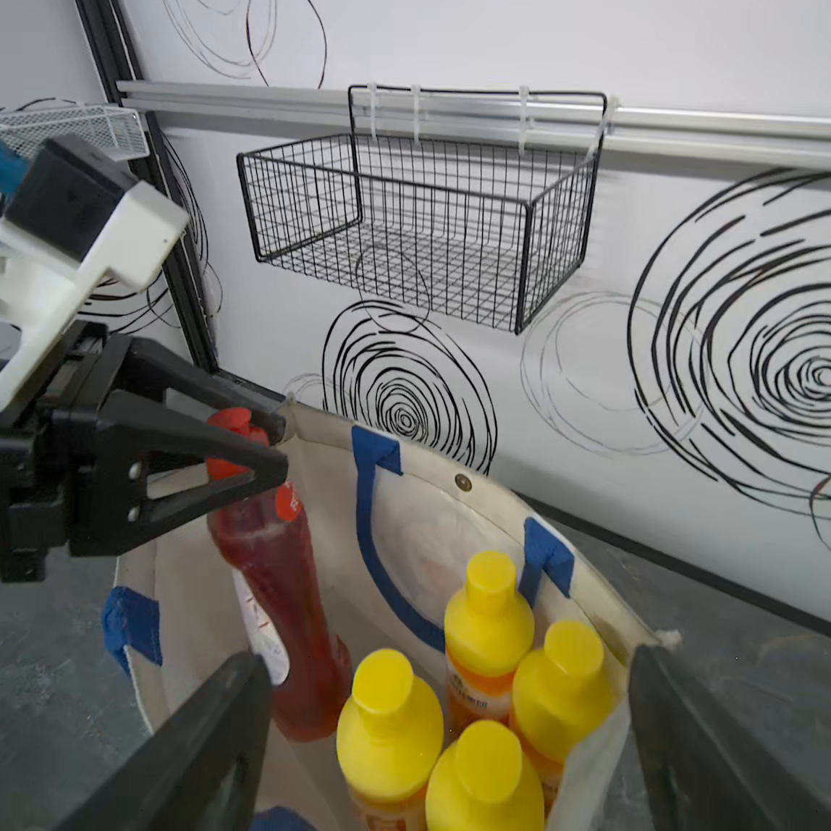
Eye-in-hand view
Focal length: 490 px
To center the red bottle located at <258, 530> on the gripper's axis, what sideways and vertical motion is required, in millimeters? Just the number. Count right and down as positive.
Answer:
-95, +74
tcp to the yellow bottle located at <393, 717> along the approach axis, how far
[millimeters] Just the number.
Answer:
68
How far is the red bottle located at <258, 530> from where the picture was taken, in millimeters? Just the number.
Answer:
238
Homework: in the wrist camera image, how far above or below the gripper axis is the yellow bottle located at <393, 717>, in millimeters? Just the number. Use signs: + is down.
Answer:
+125
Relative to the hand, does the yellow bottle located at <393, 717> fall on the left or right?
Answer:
left
